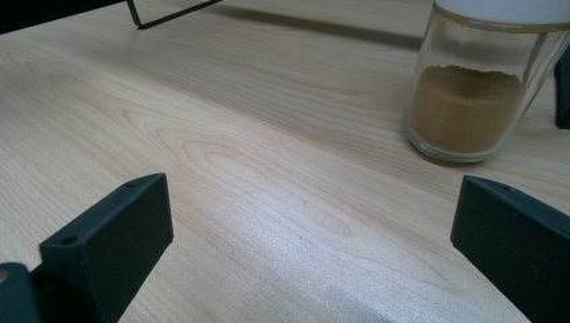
For the point at (414, 171) versus the jar near (473, 94), the deeper object is the point at (414, 171).
The point at (371, 295) is at a depth of 13.8cm.
Seen from the camera, the point at (28, 176) lies at a depth of 20.0cm.
Relative to the camera, the point at (351, 46) sits at a depth of 36.1cm.
By my estimate, the point at (143, 141) is 22.6cm from the camera.
The point at (479, 16) is at a depth of 14.5cm.
